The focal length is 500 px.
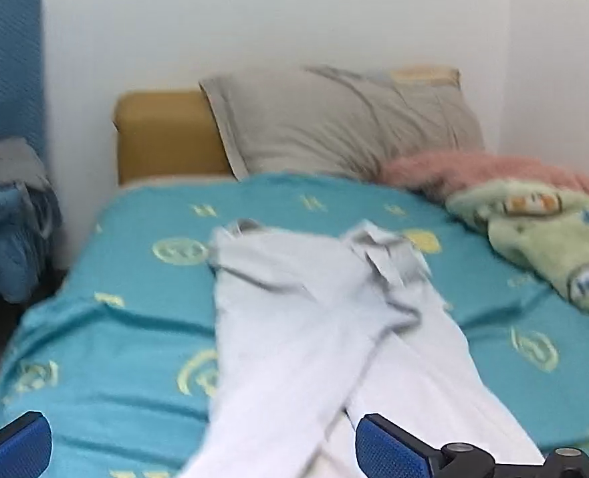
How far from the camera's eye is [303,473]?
307 millimetres

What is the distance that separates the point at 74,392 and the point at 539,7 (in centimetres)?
144.4

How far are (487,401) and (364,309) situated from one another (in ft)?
0.523

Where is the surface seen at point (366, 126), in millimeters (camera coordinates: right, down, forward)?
(168, -255, 1111)

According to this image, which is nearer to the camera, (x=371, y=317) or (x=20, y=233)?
(x=371, y=317)

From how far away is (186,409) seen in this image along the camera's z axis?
36.6cm

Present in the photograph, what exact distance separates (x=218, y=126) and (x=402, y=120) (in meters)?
0.426

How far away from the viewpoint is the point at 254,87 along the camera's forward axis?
1.091 meters

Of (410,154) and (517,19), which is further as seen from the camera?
(517,19)

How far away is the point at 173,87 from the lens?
47.41 inches

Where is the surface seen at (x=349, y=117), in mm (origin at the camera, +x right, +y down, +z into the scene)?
(129, -274, 1103)

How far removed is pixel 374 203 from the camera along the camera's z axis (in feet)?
3.203

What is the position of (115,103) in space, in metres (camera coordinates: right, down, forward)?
(-0.431, -0.347, 1.159)

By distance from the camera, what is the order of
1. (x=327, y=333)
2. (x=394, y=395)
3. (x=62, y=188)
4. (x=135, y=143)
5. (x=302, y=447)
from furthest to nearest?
1. (x=62, y=188)
2. (x=135, y=143)
3. (x=327, y=333)
4. (x=394, y=395)
5. (x=302, y=447)

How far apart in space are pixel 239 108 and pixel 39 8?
59.9 cm

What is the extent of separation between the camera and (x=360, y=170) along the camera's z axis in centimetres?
109.8

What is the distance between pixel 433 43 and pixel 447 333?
106.9 cm

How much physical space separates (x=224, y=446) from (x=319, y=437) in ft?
0.228

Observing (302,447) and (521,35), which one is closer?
(302,447)

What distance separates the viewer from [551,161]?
1222 millimetres

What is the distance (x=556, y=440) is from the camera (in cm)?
38.0

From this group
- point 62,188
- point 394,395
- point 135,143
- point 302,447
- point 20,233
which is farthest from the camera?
point 62,188

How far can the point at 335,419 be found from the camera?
36.3 cm
